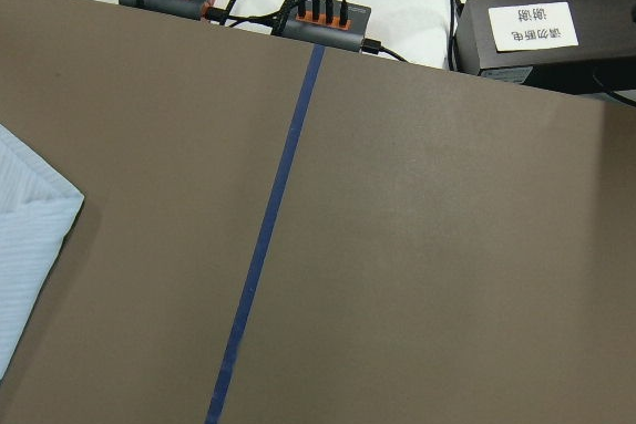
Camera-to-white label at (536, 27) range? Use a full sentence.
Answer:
Along the camera's viewing axis, the white label at (536, 27) is 19.6 in out.
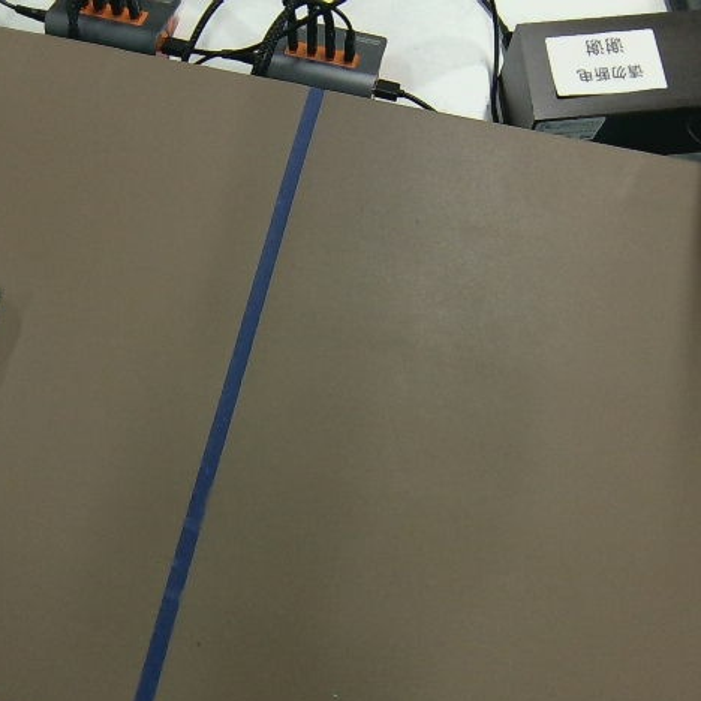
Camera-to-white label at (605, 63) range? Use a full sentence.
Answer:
Along the camera's viewing axis, the white label at (605, 63) is 19.6 in out.
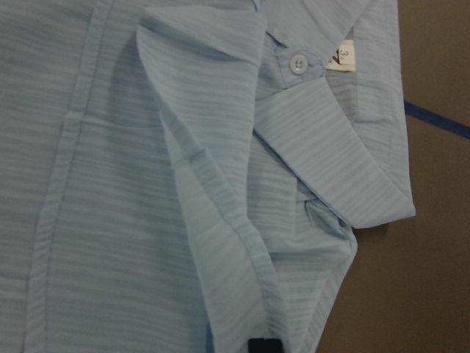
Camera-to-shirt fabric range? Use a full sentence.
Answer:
Along the camera's viewing axis, the shirt fabric is 6.9 in out.
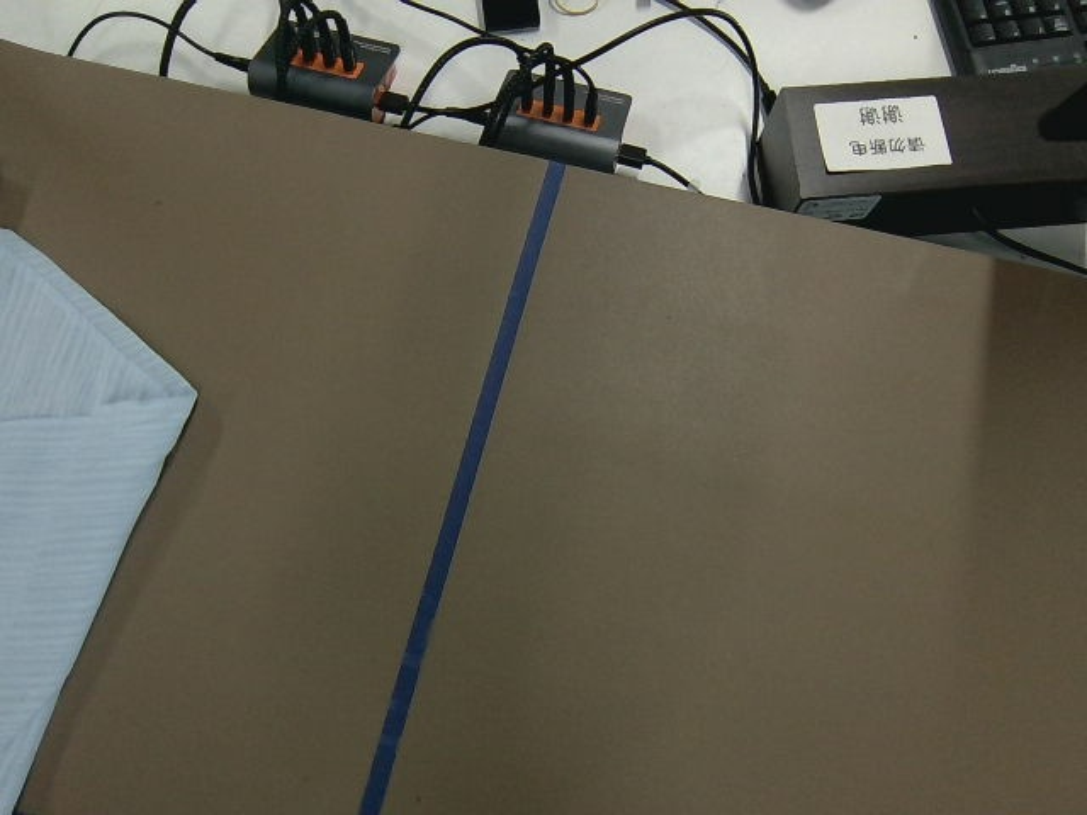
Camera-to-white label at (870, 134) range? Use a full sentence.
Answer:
Along the camera's viewing axis, the white label at (870, 134) is 19.6 in out.
